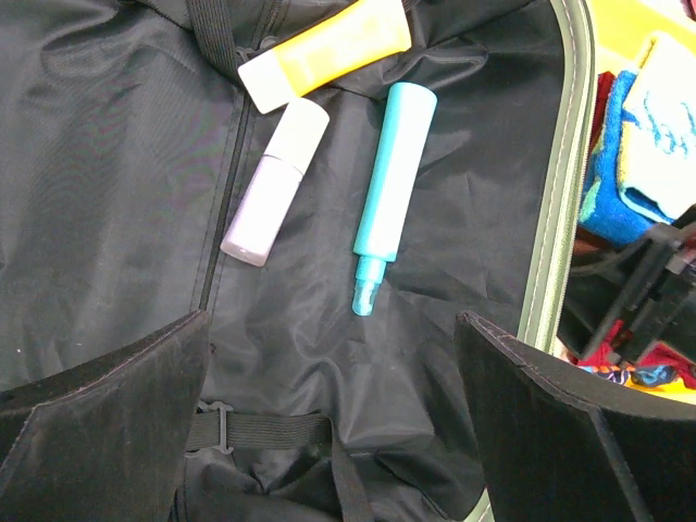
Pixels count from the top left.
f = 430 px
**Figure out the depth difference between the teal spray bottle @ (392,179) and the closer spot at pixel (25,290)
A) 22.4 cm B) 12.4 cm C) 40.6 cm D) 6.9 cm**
D

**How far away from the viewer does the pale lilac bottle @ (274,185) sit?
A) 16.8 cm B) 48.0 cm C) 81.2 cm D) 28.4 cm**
D

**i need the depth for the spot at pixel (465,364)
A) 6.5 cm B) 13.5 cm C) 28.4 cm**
B

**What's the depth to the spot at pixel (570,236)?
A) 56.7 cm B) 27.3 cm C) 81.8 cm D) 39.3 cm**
B

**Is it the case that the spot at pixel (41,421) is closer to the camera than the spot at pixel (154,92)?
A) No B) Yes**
B

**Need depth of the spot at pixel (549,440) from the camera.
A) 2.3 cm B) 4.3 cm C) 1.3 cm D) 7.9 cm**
D

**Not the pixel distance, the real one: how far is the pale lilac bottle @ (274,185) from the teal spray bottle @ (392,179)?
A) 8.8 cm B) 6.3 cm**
A

